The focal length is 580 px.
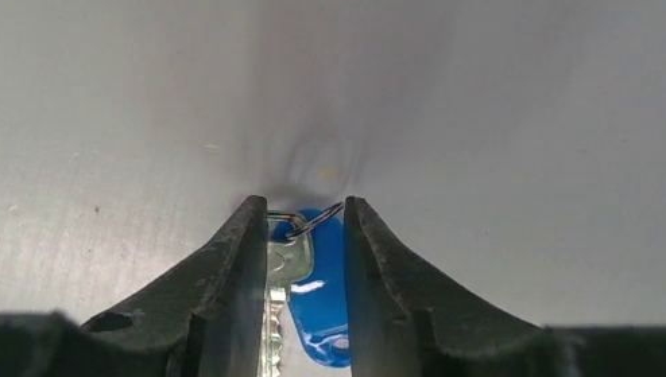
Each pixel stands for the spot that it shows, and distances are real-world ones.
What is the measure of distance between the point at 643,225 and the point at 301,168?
0.332 ft

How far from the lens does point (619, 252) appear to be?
0.571 ft

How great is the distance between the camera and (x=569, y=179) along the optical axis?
0.166m

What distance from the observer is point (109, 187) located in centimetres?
15.5

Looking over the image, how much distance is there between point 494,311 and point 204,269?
0.045 meters

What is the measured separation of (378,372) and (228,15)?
0.324ft

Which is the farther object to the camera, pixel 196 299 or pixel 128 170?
pixel 128 170

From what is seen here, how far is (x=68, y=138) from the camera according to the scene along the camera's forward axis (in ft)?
0.493

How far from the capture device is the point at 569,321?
17.8 cm

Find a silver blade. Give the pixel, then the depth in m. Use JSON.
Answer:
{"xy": [278, 288], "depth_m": 0.161}

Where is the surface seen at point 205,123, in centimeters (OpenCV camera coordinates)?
(-3.4, -1.8, 15.3)

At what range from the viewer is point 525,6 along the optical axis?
0.152 metres

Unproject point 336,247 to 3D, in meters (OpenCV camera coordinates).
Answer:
(0.001, 0.015, 0.157)

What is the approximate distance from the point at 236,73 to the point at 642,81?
111 millimetres

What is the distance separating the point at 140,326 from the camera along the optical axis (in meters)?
0.071

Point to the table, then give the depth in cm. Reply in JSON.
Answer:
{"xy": [4, 19], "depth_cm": 14.1}

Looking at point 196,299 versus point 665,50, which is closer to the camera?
point 196,299

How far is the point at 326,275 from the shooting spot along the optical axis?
15.8cm
